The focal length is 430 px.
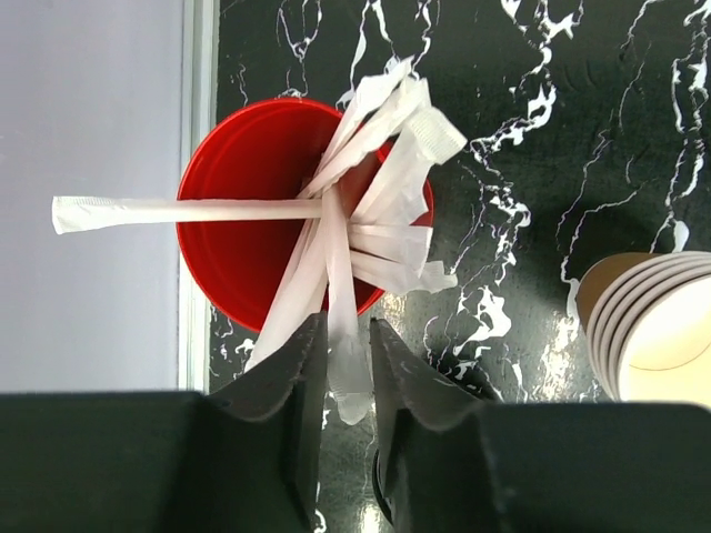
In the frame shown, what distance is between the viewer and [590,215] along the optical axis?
294mm

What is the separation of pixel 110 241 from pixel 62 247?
4.4 centimetres

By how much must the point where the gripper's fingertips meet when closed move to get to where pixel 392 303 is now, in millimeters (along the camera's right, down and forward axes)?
(30, 7, 191)

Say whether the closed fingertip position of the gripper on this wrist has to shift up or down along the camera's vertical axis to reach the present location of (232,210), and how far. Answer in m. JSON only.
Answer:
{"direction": "up", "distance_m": 0.048}

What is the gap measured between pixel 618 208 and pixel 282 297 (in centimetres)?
23.6

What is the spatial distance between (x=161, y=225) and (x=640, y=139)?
0.396 metres

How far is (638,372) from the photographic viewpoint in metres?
0.248

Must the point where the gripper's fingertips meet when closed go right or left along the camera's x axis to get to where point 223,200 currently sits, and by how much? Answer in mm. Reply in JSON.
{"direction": "left", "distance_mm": 63}

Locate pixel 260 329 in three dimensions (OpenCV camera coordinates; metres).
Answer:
(-0.045, 0.027, 0.200)

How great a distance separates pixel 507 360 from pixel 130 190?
1.104 ft

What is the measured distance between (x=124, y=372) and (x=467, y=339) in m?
0.305

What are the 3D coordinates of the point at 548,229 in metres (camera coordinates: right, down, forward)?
(0.134, -0.029, 0.302)

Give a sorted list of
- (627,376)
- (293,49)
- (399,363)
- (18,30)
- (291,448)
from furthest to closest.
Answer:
(293,49) → (18,30) → (627,376) → (399,363) → (291,448)

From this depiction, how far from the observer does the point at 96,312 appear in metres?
0.350

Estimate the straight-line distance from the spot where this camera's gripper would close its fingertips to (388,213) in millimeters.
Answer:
43

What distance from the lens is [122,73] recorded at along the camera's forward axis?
0.338 metres

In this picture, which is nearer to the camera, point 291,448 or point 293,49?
point 291,448

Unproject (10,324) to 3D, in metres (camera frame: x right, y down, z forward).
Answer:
(-0.228, 0.036, 0.282)

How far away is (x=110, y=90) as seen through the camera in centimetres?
32.9

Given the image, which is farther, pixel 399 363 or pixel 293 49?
pixel 293 49

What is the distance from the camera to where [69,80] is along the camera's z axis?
29.6 centimetres

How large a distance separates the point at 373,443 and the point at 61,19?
38.5 cm

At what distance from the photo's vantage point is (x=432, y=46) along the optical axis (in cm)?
30.0

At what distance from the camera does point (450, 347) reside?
335mm

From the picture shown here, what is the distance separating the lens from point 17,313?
28.6 cm

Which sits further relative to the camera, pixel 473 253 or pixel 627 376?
pixel 473 253

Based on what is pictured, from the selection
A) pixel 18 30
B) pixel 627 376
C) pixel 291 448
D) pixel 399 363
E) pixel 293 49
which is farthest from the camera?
pixel 293 49
